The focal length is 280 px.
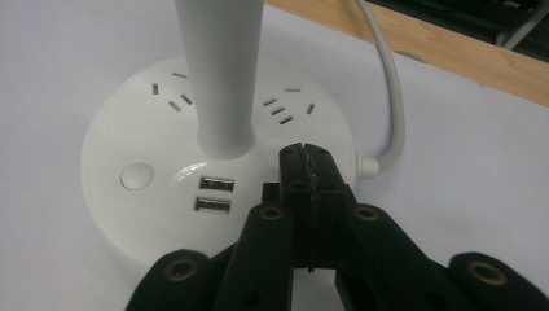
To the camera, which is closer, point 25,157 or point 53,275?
point 53,275

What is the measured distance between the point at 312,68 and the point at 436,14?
5.865 feet

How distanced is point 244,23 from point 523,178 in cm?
18.9

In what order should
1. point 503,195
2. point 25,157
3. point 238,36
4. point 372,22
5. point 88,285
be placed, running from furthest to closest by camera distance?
point 372,22, point 503,195, point 25,157, point 88,285, point 238,36

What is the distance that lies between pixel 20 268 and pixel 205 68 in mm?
113

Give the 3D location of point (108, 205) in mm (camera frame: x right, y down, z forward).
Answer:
(-60, 18, 101)

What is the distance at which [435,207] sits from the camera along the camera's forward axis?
149 mm

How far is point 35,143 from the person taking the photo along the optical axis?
141 millimetres

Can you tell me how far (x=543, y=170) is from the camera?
171mm

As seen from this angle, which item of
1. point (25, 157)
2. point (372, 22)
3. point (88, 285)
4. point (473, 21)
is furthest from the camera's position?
point (473, 21)

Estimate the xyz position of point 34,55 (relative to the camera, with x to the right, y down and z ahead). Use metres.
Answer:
(-0.147, -0.062, 0.172)

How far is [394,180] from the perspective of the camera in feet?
0.508

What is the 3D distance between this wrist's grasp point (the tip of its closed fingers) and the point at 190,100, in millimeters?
59

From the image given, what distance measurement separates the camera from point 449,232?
0.466 feet

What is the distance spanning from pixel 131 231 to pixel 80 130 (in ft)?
0.274

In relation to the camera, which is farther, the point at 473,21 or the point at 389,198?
the point at 473,21

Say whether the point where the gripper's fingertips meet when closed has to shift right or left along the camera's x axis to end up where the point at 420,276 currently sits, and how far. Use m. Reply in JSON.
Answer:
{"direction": "right", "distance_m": 0.018}

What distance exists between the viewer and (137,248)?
0.312 feet

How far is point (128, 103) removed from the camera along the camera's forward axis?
125 mm

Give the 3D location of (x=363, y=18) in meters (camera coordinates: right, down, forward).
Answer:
(0.086, -0.132, 0.272)

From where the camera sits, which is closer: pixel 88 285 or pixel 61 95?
pixel 88 285

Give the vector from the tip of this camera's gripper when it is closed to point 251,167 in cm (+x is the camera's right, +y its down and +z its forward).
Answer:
(-1.8, -0.1, 0.2)

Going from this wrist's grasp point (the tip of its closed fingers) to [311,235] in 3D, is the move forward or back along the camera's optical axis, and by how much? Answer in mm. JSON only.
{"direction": "back", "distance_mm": 38}

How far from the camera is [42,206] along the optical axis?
126 millimetres

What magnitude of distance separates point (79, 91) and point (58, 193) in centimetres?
6.5

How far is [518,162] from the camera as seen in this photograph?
172mm

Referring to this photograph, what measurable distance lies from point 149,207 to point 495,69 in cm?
30.8
